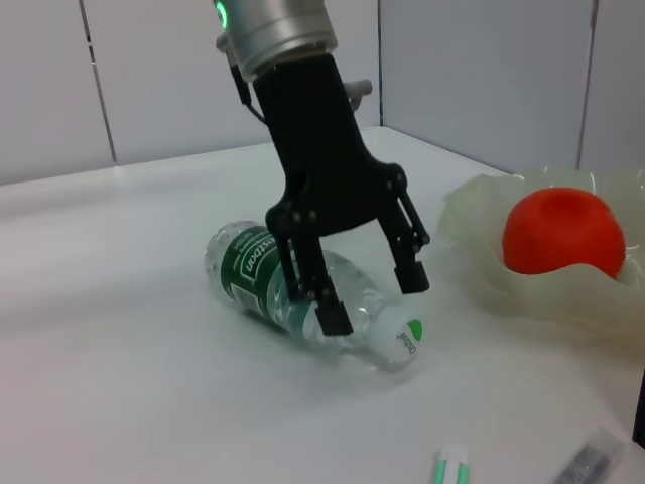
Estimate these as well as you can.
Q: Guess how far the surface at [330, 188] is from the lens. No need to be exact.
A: The surface at [330, 188] is at a depth of 12 inches.
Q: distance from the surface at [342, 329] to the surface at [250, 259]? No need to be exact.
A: The surface at [342, 329] and the surface at [250, 259] sit about 4 inches from each other.
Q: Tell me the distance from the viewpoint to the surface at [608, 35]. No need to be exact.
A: The z-distance from the camera to the surface at [608, 35] is 21 inches.
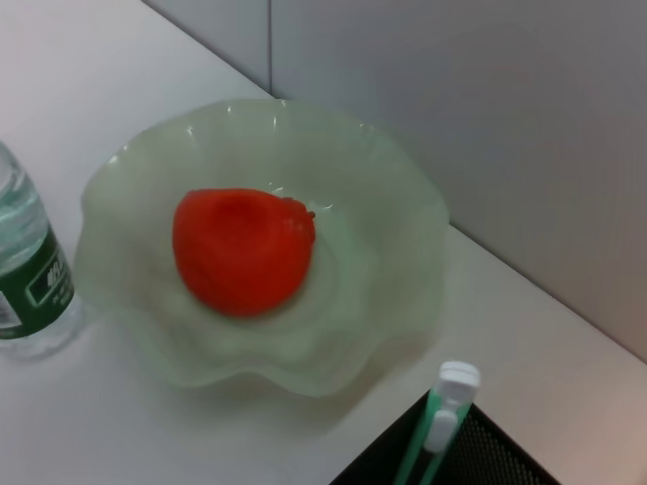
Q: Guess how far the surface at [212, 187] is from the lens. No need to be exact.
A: The surface at [212, 187] is at a depth of 16 inches.
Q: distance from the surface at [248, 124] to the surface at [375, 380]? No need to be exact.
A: The surface at [248, 124] and the surface at [375, 380] sit about 7 inches from each other.
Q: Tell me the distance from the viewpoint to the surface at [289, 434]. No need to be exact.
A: The z-distance from the camera to the surface at [289, 434] is 13 inches.
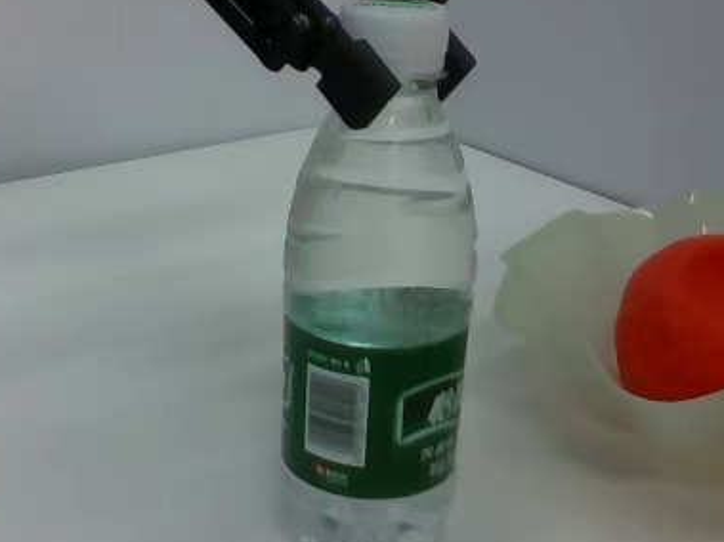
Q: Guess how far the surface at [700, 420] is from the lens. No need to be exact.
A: The surface at [700, 420] is at a depth of 16 inches.
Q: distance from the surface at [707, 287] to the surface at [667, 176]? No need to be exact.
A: The surface at [707, 287] and the surface at [667, 176] sit about 10 inches from each other.
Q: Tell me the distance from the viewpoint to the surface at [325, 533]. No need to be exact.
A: The z-distance from the camera to the surface at [325, 533] is 15 inches.
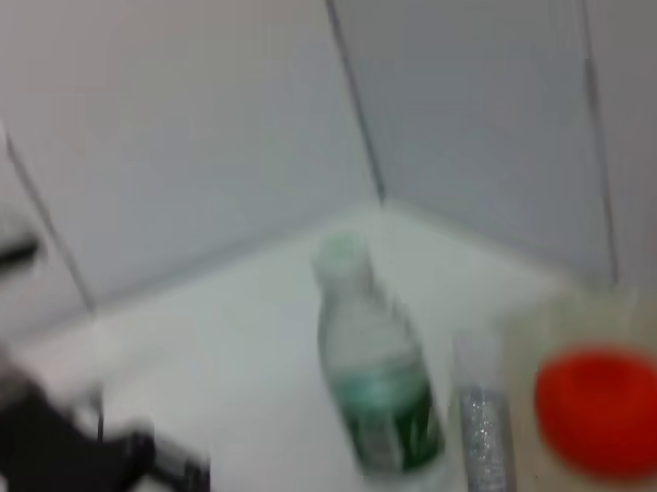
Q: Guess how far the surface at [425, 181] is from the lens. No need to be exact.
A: The surface at [425, 181] is at a depth of 30 inches.
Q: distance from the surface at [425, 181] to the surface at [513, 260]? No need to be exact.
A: The surface at [425, 181] and the surface at [513, 260] sit about 7 inches from each other.
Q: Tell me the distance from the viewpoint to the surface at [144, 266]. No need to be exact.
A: The z-distance from the camera to the surface at [144, 266] is 32 inches.
